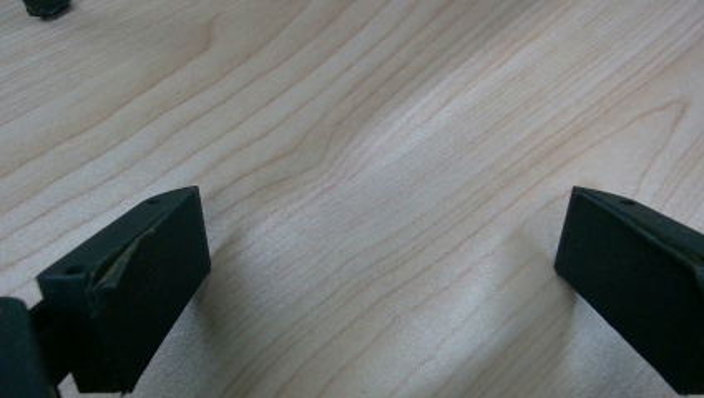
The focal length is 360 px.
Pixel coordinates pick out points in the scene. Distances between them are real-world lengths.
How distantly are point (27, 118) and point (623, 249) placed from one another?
0.555 feet

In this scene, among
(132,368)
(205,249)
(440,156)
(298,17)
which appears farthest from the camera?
(298,17)

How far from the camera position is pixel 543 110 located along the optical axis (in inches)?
4.79

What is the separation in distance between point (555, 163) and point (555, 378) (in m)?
0.063

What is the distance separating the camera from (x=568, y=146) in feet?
0.381

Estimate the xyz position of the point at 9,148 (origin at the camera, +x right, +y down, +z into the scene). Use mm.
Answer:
(-107, -16, 112)

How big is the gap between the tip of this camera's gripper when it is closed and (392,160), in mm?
15

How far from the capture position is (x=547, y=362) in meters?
0.091

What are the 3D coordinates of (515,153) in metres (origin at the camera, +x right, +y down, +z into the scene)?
(0.052, -0.015, 0.115)

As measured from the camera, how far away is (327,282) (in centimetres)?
9.8

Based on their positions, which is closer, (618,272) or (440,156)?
(618,272)

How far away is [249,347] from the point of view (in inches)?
3.57

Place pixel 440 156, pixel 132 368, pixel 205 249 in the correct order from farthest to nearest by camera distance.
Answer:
pixel 440 156 → pixel 205 249 → pixel 132 368

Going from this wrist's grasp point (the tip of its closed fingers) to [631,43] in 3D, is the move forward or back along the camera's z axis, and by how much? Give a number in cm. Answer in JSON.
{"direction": "forward", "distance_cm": 2.3}

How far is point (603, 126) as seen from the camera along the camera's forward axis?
0.119 m

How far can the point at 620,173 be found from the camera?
4.42 inches

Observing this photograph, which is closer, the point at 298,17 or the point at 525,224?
the point at 525,224

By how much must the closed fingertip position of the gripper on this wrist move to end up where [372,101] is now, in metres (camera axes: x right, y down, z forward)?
(-0.003, -0.035, 0.010)

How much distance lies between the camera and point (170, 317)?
75mm

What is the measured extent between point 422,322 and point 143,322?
64mm

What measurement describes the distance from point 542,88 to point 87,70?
159 mm

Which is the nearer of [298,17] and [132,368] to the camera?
[132,368]

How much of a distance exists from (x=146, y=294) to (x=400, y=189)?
0.071 m

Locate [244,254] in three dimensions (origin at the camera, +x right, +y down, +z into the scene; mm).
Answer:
(-30, 15, 100)

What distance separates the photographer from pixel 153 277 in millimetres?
68

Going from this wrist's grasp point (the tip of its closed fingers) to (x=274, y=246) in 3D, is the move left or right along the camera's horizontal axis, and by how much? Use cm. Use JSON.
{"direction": "left", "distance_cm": 3.2}

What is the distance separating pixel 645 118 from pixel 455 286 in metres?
0.090
